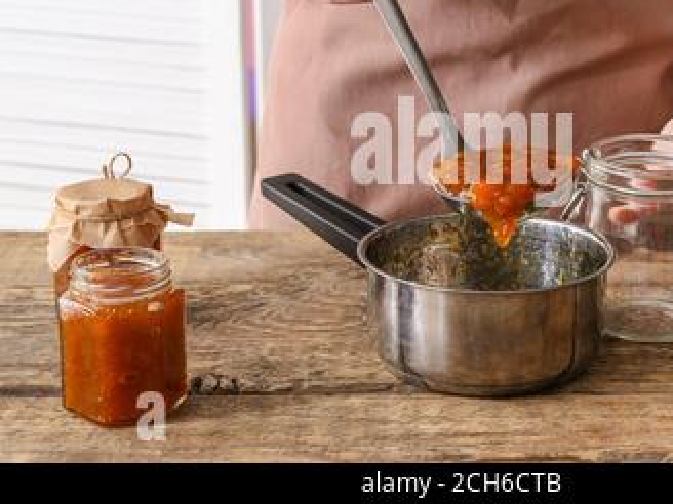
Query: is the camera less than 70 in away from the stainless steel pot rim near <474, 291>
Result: yes
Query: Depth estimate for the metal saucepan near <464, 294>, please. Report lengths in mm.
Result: 1333 mm
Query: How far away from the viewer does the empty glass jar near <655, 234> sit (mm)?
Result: 1486 mm
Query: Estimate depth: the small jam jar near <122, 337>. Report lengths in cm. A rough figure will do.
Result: 135 cm
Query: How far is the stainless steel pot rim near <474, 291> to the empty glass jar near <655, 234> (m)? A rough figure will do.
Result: 0.19 m
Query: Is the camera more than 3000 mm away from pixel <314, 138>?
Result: no
